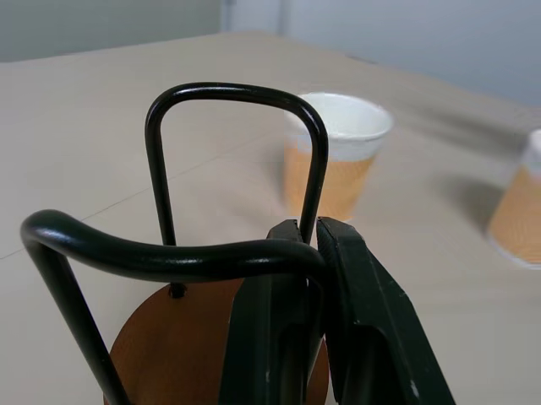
The surface at (84, 257) lies at roughly 57 millimeters from the camera.
Subtracting the depth of the surface at (472, 218) from that of the surface at (330, 12) gives 540 millimeters.
Relative to the camera, the surface at (273, 177) is deeper than the surface at (401, 316) by 244 millimeters.
The surface at (476, 221) has a depth from the camera of 277 millimeters.
The segment joining the surface at (472, 218) and the surface at (284, 24) has a length of 784 millimeters.
In this image, the depth of the surface at (284, 24) is roughly 876 millimeters.
Measured in 3D, the distance from the surface at (330, 12) to the surface at (273, 177) is 700 millimeters.
